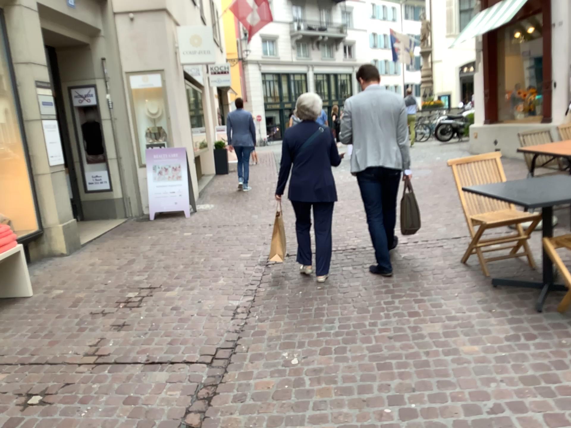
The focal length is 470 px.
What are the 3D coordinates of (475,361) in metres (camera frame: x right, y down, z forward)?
(1.07, 0.81, 2.59)

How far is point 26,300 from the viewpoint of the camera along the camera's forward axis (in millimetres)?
4160

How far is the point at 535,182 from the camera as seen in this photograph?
3.03m

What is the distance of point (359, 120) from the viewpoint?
386 centimetres

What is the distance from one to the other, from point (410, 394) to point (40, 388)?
2137 millimetres

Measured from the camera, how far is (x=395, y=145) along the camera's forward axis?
385 centimetres

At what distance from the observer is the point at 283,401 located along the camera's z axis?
2482 mm

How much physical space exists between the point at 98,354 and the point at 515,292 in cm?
294

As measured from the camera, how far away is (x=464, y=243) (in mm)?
4566

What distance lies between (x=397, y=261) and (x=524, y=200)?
168 cm

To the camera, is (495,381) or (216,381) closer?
(495,381)

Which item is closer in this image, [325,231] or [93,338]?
[93,338]

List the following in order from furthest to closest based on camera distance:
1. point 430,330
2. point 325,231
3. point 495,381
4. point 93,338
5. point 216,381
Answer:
point 325,231 > point 93,338 > point 430,330 > point 216,381 > point 495,381

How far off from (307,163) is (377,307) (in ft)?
4.16

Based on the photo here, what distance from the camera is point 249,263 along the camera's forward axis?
4.86 meters

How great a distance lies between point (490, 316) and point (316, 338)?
114cm

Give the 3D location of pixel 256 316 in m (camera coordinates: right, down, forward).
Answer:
(-0.18, 0.77, 3.56)

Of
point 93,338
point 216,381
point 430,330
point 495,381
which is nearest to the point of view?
point 495,381

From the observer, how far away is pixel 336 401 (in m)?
2.42

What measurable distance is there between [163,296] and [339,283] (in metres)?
1.53

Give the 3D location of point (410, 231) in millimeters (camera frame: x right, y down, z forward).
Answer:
(1142, 155, 4152)

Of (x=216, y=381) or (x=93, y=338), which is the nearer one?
(x=216, y=381)

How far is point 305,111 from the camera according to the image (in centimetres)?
377
